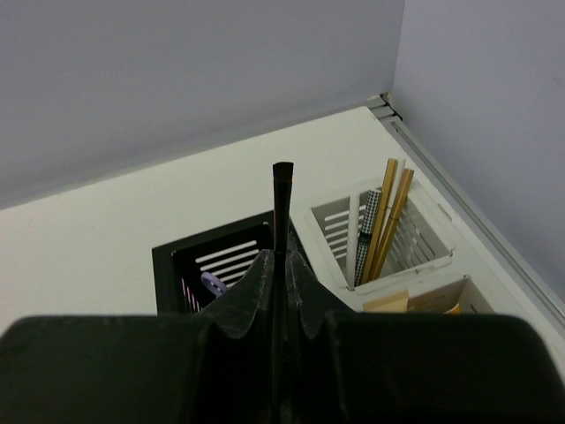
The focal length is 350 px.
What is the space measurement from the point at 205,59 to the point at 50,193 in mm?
313

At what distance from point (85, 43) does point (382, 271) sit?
16.82 inches

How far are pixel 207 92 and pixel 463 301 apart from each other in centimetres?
42.6

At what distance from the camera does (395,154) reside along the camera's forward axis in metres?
0.48

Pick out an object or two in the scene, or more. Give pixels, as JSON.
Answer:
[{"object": "black mesh holder", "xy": [177, 256]}, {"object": "makeup pencil", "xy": [282, 190]}]

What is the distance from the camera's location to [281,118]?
1.871 feet

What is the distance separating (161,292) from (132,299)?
0.17 meters

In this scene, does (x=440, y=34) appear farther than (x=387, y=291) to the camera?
Yes

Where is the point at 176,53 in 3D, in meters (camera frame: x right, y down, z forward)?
(-0.135, -0.205, 0.450)

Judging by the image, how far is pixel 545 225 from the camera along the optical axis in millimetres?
368

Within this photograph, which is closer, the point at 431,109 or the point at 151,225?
the point at 151,225

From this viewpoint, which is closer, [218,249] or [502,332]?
[502,332]

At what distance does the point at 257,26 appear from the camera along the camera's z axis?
1.488 ft

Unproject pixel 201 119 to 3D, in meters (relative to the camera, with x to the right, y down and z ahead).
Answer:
(-0.119, -0.140, 0.534)

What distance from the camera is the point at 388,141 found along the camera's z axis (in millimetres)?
498

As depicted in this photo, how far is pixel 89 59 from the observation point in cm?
42.5

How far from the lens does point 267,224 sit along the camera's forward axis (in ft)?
0.87

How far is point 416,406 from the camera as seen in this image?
0.03m
